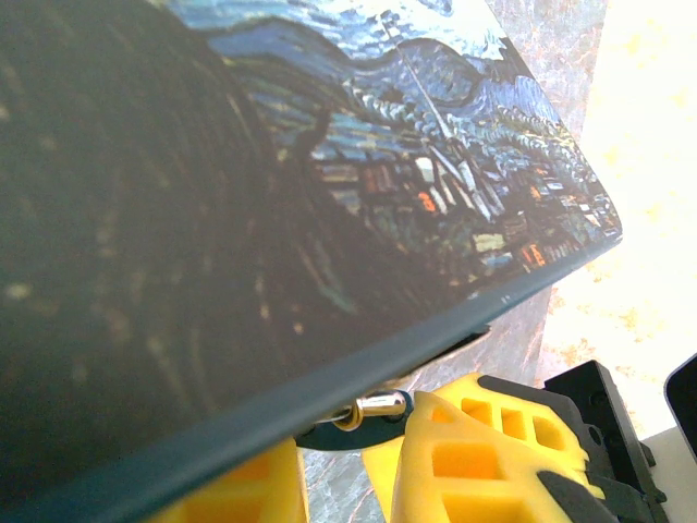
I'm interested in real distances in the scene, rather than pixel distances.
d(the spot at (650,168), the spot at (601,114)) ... 10 centimetres.
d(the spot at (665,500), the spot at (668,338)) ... 51 centimetres.
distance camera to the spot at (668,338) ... 54 centimetres.
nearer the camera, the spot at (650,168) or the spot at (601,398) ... The spot at (601,398).
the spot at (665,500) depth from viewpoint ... 14 centimetres.
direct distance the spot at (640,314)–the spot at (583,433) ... 52 centimetres.
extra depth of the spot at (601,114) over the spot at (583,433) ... 44 centimetres.
